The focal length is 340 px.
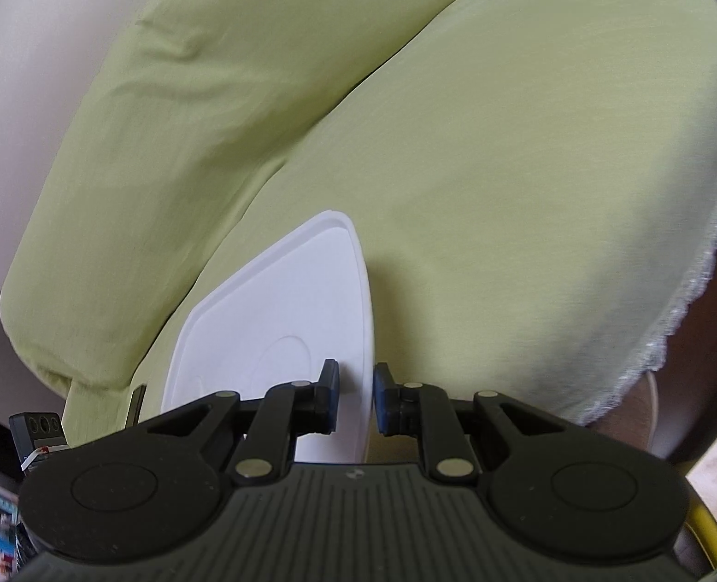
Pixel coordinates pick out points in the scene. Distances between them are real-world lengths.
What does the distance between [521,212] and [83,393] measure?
3.417 feet

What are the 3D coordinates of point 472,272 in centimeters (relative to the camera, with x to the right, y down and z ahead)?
(7.7, -1.2, 22.2)

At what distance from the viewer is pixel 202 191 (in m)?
0.567

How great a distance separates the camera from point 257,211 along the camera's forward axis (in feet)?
1.871

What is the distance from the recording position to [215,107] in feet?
1.659

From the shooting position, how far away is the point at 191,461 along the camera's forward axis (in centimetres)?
5.4

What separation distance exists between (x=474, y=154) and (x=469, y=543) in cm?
28.6

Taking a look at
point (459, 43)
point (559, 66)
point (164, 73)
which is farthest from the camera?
point (164, 73)

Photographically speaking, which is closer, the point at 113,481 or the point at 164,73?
the point at 113,481

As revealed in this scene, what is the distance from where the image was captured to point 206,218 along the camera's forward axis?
0.598 meters

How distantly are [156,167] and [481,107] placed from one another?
1.784 ft

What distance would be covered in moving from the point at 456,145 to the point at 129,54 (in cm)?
60.5

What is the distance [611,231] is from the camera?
166 millimetres

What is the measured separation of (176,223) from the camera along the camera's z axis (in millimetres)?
572

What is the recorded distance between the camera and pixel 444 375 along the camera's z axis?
0.205 meters

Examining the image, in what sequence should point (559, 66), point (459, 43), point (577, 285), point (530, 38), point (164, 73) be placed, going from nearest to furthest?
point (577, 285)
point (559, 66)
point (530, 38)
point (459, 43)
point (164, 73)

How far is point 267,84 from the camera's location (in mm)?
516

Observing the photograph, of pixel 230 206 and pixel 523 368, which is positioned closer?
pixel 523 368

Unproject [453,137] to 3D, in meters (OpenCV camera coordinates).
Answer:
(0.091, -0.147, 0.294)

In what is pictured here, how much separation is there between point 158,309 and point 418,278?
24.05 inches

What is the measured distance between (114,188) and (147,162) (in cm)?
8.4

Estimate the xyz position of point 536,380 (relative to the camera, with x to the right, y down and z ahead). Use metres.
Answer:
(0.106, 0.054, 0.177)
